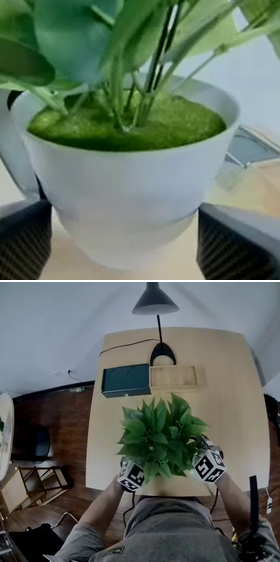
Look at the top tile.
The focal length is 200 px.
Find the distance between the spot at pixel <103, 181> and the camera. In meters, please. The camera is 0.077 m from the spot at pixel <103, 181>.
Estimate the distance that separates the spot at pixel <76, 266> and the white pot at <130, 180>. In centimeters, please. Roughly 19.0 cm in a straight line.
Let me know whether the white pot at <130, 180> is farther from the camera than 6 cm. yes
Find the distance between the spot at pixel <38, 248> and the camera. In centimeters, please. It's about 9.9 cm away.
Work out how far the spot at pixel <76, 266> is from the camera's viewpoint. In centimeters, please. About 20.4 cm.
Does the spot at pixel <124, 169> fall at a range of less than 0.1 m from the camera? yes
